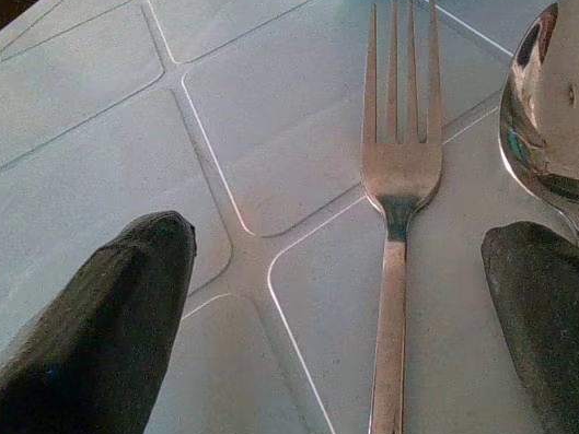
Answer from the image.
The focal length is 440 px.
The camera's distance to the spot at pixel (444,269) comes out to 10.0 centimetres.
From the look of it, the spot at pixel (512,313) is 8.8 centimetres from the camera.
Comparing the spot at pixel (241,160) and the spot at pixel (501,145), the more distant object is the spot at pixel (241,160).
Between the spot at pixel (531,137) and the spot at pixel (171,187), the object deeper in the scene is the spot at pixel (171,187).
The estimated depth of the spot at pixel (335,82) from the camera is 14.9 centimetres.
